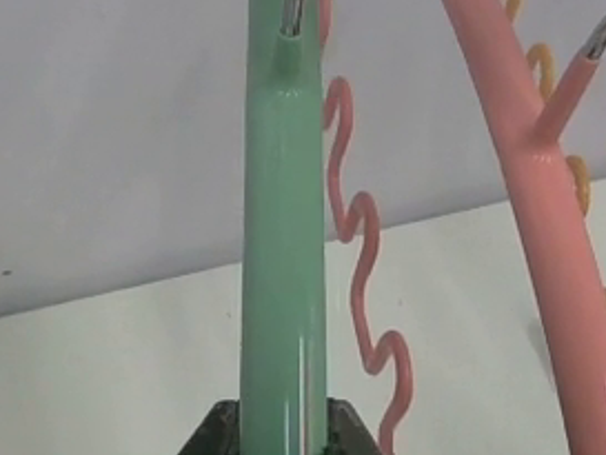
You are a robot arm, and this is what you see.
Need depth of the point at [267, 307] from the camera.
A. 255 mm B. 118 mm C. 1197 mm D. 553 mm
B
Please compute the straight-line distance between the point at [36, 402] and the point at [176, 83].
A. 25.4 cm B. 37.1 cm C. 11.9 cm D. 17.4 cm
A
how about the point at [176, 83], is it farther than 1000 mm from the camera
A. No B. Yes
A
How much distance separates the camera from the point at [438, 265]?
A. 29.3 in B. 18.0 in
A
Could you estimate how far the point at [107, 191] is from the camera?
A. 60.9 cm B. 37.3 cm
A
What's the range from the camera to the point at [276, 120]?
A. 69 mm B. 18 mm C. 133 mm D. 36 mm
C
